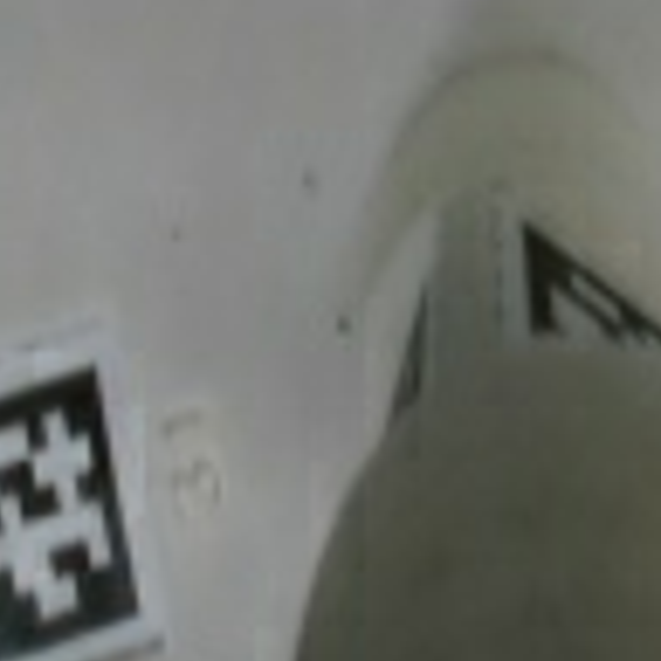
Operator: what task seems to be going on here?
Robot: unclear, maybe handling a rounded object
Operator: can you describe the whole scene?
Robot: it's a dim, low-resolution view of a pale grey surface with a few small dark specks on it. a dull grey-green shape with a rounded outline fills the lower right, with a paler curved shape and part of a black and white pattern above it. at the lower left there's a square black and white marker cut off by the edge, with a faint handwritten number beside it.
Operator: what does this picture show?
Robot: a blurry close-up of a dull grey-green rounded shape over a pale surface, with black and white printed markers partly in view.
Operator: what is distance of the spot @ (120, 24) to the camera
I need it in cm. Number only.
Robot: 13.4
